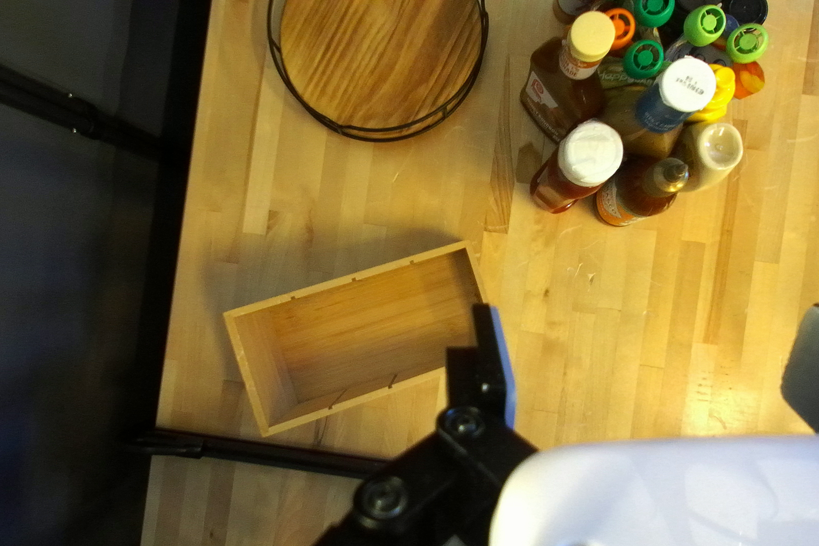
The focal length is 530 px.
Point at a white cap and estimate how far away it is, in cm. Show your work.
Pixel: (591, 146)
Opposite edges: (567, 177), (614, 130)
Size in the image = √((614 - 567)² + (177 - 130)²) = 66 px
Real size ≈ 5.8 cm
Distance from the camera = focal length · real size / size in the image = 530 · 5.8 / 66 = 46.6 cm
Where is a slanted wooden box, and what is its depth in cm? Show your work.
Pixel: (342, 340)
Opposite edges: (241, 375), (483, 300)
Size in the image = √((483 - 241)² + (375 - 300)²) = 253 px
Real size ≈ 26.8 cm
Distance from the camera = focal length · real size / size in the image = 530 · 26.8 / 253 = 56.1 cm
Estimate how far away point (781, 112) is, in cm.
60.5
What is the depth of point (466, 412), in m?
0.108
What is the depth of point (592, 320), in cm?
61.2
